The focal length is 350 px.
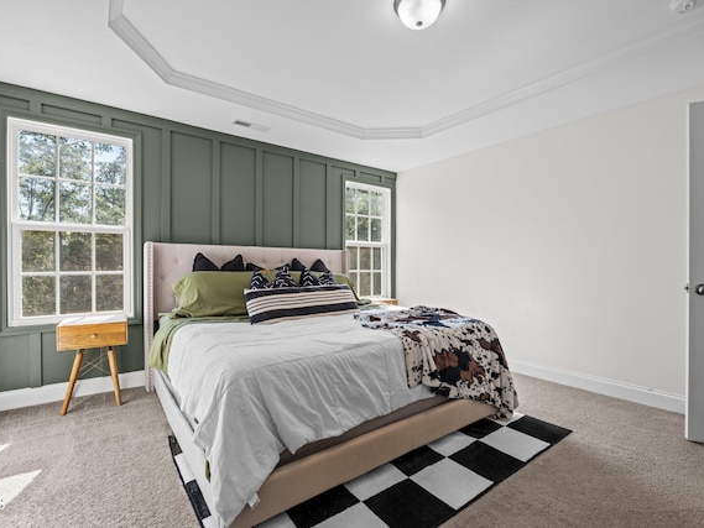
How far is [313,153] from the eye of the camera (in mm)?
4286

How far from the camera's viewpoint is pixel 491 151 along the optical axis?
3.91 metres

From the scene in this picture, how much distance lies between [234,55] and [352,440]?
100 inches

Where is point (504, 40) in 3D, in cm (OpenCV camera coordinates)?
(98, -144, 221)

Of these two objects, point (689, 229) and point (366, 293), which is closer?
point (689, 229)

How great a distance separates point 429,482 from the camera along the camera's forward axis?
1.76m

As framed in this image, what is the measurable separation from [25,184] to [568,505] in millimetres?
4192

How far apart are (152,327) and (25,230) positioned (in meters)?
1.20

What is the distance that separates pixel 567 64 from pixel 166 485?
11.8 feet

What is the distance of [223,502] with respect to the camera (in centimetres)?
129

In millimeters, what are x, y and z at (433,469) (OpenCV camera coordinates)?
(444, 1112, 1876)

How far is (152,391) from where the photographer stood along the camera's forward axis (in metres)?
3.06

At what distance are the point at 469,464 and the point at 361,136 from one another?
311 centimetres

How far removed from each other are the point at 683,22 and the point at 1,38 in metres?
4.10

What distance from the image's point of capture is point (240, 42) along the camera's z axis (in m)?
2.29

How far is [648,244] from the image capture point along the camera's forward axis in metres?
2.81

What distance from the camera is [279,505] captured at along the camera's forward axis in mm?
1454

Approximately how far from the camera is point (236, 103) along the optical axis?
2962 millimetres

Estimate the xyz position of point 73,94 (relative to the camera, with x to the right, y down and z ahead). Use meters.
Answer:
(-2.25, -1.37, 2.88)

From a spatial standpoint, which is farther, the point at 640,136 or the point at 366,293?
the point at 366,293

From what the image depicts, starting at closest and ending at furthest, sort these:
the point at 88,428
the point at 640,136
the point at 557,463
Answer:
1. the point at 557,463
2. the point at 88,428
3. the point at 640,136

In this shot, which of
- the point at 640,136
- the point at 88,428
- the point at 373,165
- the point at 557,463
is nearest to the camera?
the point at 557,463

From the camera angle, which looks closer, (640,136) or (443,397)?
(443,397)
